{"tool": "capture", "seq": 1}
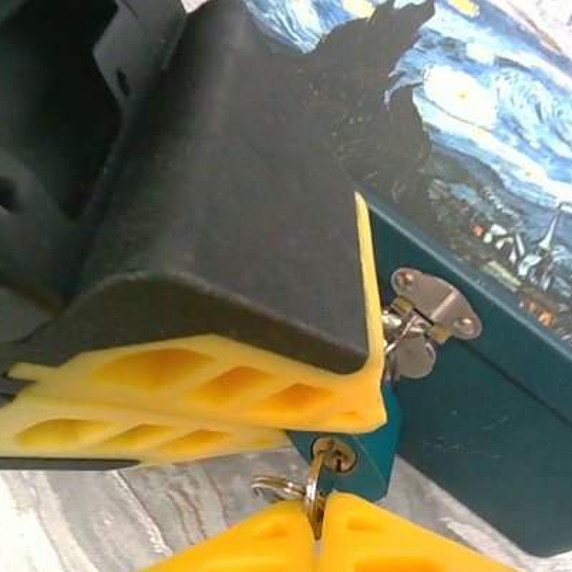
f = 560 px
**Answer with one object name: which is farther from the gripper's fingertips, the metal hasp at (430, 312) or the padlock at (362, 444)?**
the metal hasp

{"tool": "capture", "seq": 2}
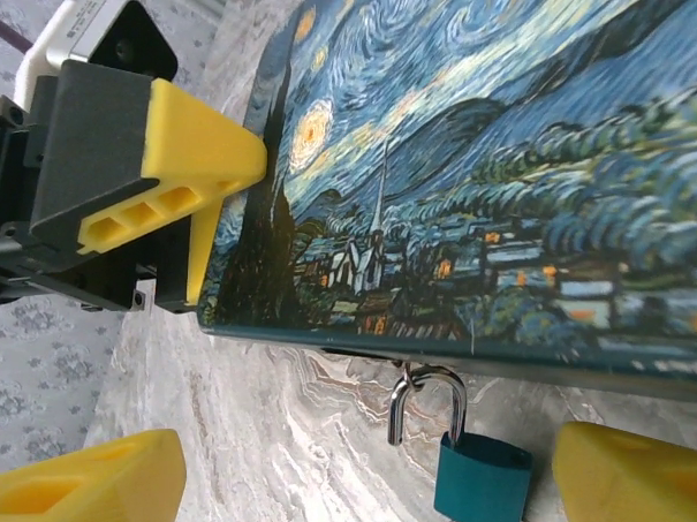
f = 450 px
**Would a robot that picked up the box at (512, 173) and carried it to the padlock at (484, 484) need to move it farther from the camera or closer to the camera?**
farther

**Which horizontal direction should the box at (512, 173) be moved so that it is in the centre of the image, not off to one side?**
left

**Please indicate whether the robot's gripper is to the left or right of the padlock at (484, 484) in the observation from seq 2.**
left

